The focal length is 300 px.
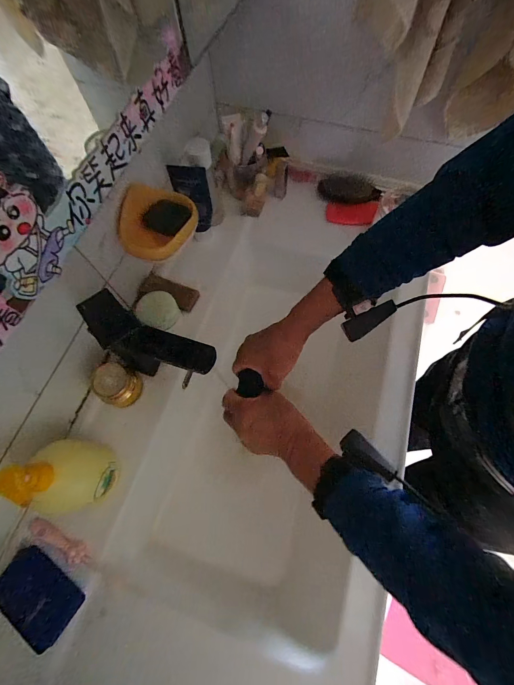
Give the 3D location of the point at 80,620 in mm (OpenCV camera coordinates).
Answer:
(-212, 335, 370)

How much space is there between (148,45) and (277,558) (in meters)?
0.983

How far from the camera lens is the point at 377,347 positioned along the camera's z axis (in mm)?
566

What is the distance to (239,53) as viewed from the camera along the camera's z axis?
47.4cm

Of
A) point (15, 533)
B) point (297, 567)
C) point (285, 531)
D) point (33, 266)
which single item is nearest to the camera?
point (33, 266)

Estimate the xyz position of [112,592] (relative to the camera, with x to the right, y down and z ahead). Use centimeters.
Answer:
(-18.4, 31.9, 39.0)

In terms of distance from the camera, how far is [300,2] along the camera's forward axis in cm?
38.1

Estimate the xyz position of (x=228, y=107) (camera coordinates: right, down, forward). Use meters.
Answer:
(-0.054, -0.451, 0.583)

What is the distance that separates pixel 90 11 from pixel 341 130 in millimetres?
483

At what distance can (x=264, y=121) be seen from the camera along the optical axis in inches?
19.77

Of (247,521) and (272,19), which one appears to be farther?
(247,521)

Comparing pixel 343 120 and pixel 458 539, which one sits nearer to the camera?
pixel 458 539

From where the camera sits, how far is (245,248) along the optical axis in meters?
0.618

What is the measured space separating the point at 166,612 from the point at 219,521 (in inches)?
6.29

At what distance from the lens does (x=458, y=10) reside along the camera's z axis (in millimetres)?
360

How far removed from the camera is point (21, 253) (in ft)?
0.658

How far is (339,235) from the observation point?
0.607m

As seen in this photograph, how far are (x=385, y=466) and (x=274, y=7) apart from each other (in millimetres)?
597

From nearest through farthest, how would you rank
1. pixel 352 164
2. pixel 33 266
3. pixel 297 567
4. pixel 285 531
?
pixel 33 266, pixel 297 567, pixel 285 531, pixel 352 164

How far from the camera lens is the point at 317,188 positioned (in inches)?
25.26

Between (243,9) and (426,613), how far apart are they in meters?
0.692

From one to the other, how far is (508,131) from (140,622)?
25.50 inches

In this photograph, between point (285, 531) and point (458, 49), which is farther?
point (285, 531)
